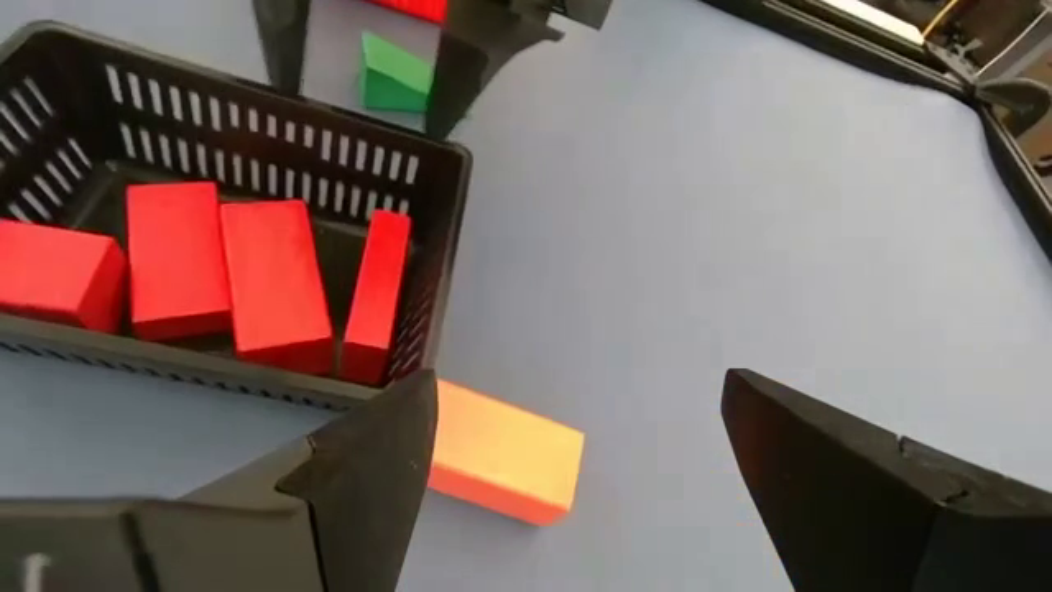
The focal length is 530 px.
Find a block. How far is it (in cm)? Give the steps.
Pixel: (505, 459)
Opposite edges: (483, 505), (518, 408)
Apparent size = √((518 − 483)² + (505 − 408)²) = 103 px
Actual size ≈ 3.5 cm
Distance = focal length × actual size ÷ apparent size = 530 × 3.5 ÷ 103 = 18.0 cm
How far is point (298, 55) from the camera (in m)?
0.190
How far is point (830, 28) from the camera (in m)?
0.516
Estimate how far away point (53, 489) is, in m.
0.156
